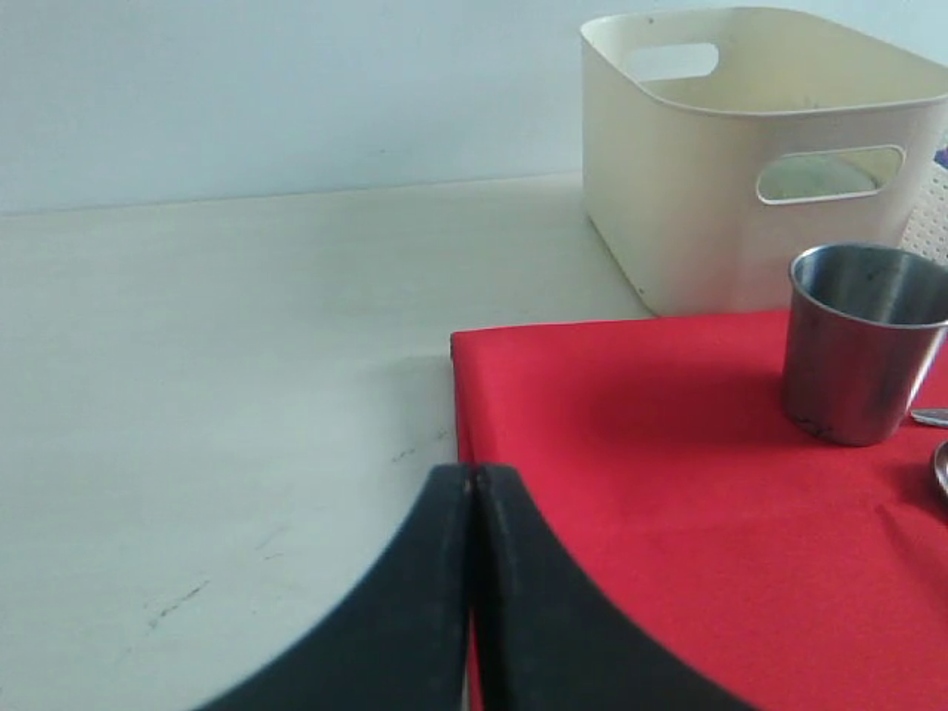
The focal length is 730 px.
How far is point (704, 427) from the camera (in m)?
0.39
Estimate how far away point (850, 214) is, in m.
0.45
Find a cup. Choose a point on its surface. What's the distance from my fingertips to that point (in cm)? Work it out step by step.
Where the fingertips would meet: pixel (481, 516), depth ≈ 12.0 cm
Cup: pixel (867, 329), depth ≈ 33.8 cm
Ahead = object depth - fingertip depth = 33.8 - 12.0 = 21.8 cm
Right of the fingertips ≈ 18.0 cm
Down from the fingertips ≈ -2.9 cm
Total distance = √(ahead² + right² + down²) = √(21.8² + 18.0² + (-2.9)²) = 28.4 cm
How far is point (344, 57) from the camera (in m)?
0.62
